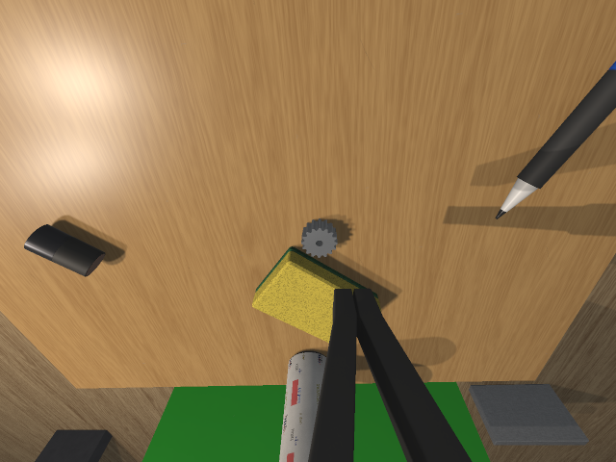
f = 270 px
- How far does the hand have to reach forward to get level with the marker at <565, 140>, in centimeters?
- 7.8 cm
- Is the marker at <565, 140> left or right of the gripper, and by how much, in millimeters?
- 149 mm to the right
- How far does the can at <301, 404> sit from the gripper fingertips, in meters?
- 0.196 m
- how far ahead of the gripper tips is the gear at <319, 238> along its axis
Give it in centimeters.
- 8.5 cm
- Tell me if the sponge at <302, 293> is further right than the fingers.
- nope
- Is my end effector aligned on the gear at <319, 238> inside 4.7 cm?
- yep
